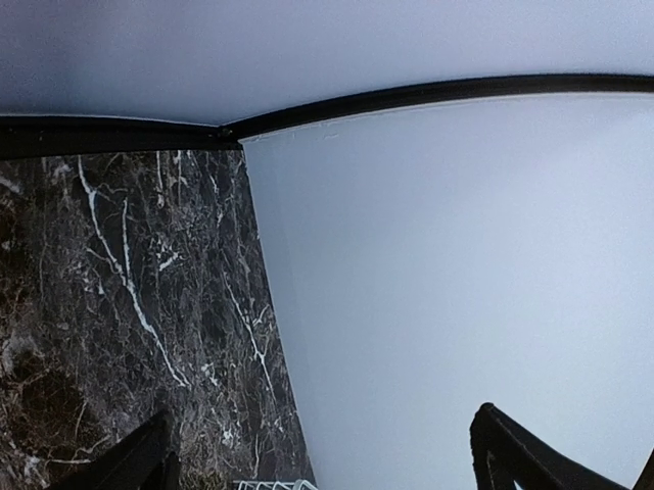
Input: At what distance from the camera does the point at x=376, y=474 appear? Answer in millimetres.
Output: Approximately 738 mm.
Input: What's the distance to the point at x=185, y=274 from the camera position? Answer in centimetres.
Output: Approximately 41.2 cm.
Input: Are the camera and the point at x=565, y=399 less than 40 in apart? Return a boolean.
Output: True
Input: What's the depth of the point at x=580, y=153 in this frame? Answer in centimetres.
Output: Approximately 47.2 cm.
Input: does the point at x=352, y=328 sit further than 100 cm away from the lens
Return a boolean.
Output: False
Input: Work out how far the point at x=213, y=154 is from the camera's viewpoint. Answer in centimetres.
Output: Approximately 49.2 cm.
